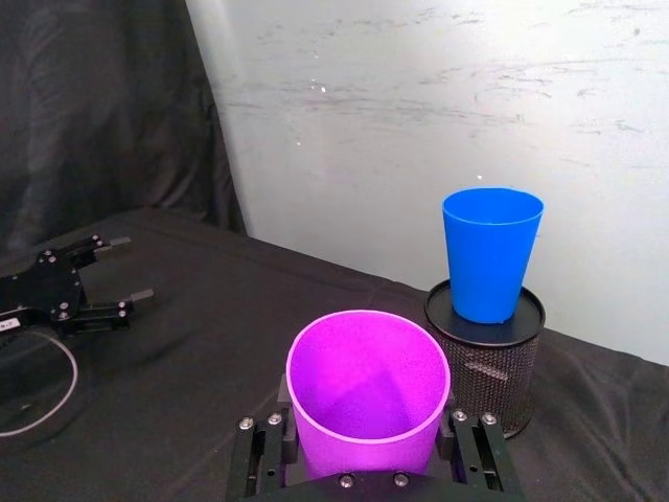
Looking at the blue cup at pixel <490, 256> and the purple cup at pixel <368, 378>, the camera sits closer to the purple cup.
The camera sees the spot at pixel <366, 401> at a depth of 16.8 cm.
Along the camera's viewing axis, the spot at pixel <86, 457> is 33.4 cm out.
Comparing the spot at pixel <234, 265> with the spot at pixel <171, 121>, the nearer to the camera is the spot at pixel <234, 265>.
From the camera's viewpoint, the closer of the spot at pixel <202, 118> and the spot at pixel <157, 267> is the spot at pixel <157, 267>.
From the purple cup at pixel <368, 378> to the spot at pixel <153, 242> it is 61.6 cm.
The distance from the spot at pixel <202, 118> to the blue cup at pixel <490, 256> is 81.0 cm.
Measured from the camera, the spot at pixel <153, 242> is 68.8 cm away.
